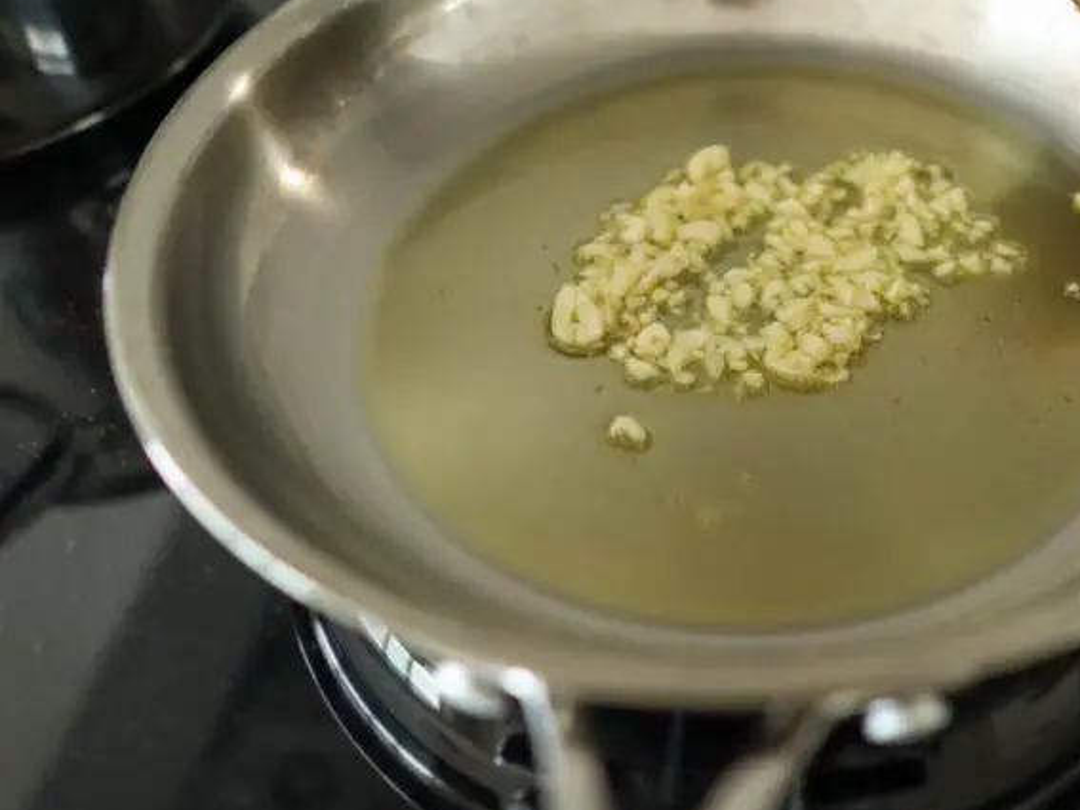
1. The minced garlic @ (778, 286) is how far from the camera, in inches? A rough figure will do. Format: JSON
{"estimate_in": 20}
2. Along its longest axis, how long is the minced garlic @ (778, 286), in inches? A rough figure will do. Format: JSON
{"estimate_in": 4}
